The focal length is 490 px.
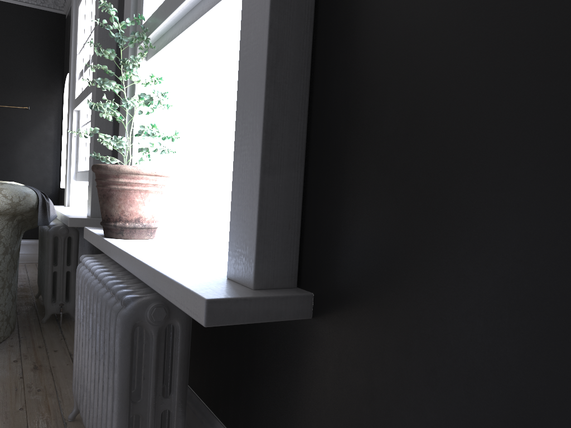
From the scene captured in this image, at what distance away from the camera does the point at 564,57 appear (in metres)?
0.73

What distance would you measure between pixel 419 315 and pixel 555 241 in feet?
1.02

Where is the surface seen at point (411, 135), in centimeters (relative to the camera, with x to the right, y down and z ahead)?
(25, -18, 99)

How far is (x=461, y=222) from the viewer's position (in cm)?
88

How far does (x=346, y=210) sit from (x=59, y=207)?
4505 millimetres

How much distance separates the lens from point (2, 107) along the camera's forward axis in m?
6.69

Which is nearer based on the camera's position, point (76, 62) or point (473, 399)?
point (473, 399)

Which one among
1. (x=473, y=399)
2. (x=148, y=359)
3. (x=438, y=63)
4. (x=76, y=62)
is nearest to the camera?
(x=473, y=399)

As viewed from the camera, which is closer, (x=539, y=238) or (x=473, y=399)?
(x=539, y=238)

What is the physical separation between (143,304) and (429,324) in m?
0.96

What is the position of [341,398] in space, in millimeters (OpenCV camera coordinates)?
(133, 414, 1173)

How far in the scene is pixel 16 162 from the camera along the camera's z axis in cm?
682

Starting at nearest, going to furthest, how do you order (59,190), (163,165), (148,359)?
(148,359), (163,165), (59,190)

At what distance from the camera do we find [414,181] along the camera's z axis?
985mm

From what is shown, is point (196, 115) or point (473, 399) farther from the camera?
point (196, 115)

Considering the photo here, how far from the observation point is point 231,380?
172 centimetres

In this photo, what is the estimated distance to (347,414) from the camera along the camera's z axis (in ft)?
3.77

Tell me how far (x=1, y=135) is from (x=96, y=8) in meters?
3.89

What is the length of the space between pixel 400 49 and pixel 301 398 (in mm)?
905

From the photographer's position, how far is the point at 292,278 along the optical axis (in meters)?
1.34

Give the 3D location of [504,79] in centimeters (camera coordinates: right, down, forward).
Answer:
(36, -24, 81)

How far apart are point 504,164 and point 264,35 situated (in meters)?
0.72

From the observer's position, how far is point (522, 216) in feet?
2.55
